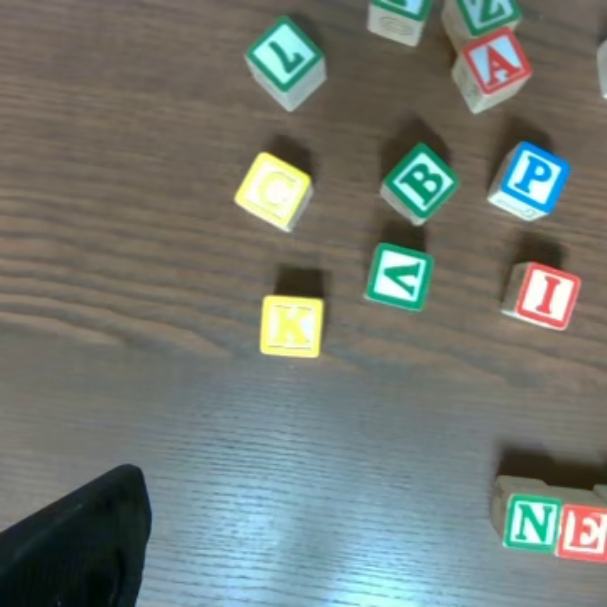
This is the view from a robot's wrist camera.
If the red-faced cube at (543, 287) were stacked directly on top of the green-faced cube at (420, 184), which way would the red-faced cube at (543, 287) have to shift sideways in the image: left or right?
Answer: left
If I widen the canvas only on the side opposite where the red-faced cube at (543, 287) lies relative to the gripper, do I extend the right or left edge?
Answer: left
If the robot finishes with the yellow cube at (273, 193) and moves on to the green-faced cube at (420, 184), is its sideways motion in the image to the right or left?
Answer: right
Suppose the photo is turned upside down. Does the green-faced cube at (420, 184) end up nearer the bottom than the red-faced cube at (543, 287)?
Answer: yes
